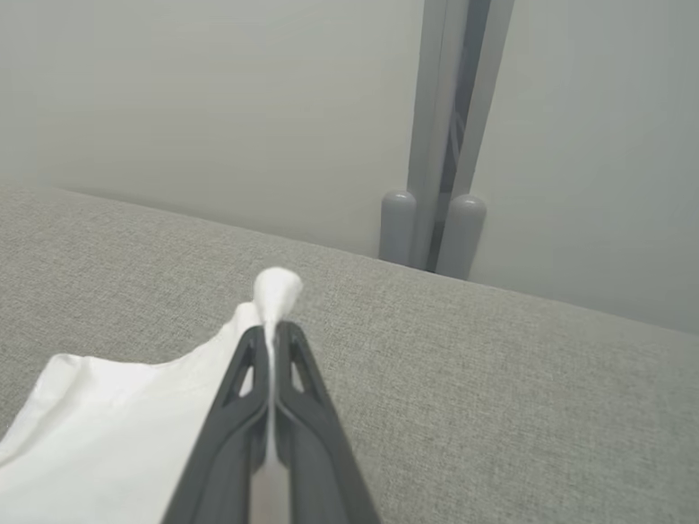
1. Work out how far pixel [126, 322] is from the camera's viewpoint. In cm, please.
around 22.9 cm
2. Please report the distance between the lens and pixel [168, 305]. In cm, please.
around 23.8 cm
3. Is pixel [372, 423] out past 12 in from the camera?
no
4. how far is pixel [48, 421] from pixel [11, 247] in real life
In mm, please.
around 188 mm
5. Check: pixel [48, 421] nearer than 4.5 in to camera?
no
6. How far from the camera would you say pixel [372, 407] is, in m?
around 0.184 m
